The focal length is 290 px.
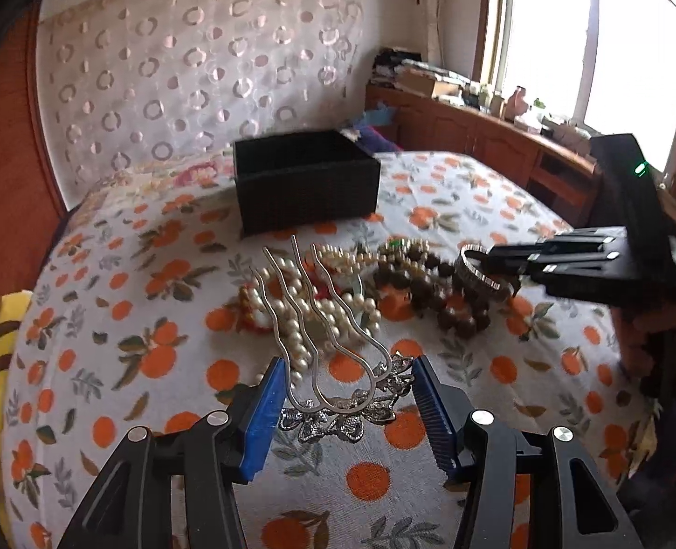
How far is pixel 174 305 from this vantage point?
0.620 ft

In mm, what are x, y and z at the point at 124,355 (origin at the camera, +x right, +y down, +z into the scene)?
(-150, 53, 154)

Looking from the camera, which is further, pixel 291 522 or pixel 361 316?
pixel 361 316

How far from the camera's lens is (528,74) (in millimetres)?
1212

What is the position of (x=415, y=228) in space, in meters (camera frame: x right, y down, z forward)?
(0.074, -0.045, 0.270)

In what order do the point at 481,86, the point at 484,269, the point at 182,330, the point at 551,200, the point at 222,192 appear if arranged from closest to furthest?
1. the point at 182,330
2. the point at 484,269
3. the point at 222,192
4. the point at 551,200
5. the point at 481,86

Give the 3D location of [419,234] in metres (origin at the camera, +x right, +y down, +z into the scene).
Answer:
(0.077, -0.038, 0.263)

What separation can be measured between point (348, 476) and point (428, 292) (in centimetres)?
13.0

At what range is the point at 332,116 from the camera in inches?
80.21

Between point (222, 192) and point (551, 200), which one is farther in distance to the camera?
point (551, 200)

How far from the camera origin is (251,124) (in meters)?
1.855

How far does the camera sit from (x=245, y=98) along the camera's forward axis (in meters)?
1.702

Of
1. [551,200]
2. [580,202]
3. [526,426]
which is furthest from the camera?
[551,200]

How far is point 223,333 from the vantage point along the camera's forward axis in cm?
17.4

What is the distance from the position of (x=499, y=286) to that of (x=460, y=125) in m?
1.583

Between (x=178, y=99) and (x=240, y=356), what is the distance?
2.091 m

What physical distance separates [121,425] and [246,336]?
105 millimetres

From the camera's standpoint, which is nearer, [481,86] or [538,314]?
[538,314]

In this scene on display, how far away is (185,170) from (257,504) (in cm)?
129.4

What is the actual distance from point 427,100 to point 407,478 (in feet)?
6.313

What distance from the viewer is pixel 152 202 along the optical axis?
309 mm

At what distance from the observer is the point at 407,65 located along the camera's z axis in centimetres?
152.5

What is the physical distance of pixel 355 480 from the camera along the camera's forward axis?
0.112 meters
